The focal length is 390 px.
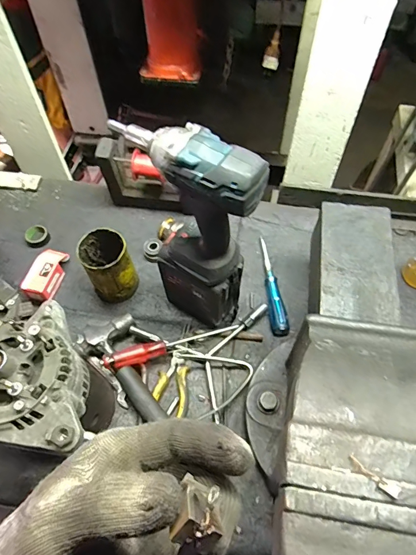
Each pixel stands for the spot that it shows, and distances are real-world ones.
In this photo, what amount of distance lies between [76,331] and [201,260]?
273 mm

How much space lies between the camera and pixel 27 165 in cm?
94.5

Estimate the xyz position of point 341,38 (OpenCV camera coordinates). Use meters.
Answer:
(0.211, -0.378, 0.614)

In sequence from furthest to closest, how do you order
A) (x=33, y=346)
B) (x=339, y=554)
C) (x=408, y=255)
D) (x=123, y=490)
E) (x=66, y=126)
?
(x=66, y=126)
(x=408, y=255)
(x=33, y=346)
(x=339, y=554)
(x=123, y=490)

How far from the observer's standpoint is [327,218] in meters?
0.575

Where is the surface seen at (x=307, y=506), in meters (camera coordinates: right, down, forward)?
(0.071, 0.162, 0.275)

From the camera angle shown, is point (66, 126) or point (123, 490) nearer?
point (123, 490)

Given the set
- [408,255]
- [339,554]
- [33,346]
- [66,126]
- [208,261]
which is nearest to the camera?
[339,554]

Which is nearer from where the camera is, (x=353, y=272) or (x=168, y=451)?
(x=168, y=451)

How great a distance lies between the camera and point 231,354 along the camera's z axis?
0.628 metres

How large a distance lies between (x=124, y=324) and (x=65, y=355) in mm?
204

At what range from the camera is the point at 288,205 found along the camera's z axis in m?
0.768

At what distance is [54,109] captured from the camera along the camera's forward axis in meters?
1.415

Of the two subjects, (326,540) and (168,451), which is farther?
(326,540)

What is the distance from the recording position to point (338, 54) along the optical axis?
0.635 m

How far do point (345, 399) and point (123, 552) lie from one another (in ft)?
0.666

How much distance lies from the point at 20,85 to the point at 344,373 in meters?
0.833

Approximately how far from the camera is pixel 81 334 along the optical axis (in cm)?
64.0

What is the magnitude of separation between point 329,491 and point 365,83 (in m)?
0.649

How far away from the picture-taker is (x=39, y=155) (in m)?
0.934

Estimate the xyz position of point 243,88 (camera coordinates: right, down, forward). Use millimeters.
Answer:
(209, -1100, 2255)

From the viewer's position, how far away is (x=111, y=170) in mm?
694

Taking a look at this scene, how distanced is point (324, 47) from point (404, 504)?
0.642 metres
